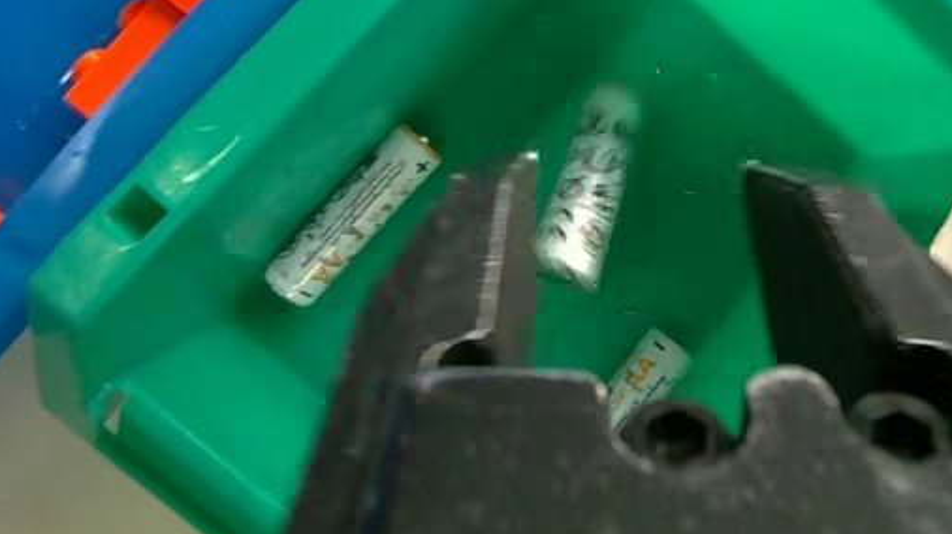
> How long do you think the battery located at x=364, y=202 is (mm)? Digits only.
49
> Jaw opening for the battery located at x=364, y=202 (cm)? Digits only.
1.3
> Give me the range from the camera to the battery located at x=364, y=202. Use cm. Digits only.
17.8
